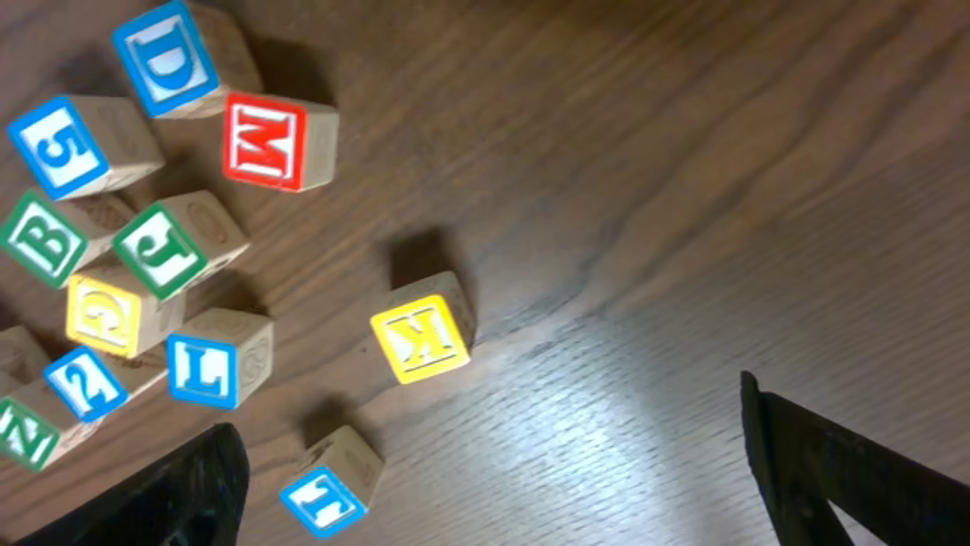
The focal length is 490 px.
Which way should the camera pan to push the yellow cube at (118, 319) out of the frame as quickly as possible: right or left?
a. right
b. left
a
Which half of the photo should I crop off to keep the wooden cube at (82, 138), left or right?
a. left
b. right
b
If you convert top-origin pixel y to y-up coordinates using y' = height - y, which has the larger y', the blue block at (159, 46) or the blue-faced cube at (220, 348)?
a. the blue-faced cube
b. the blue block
b
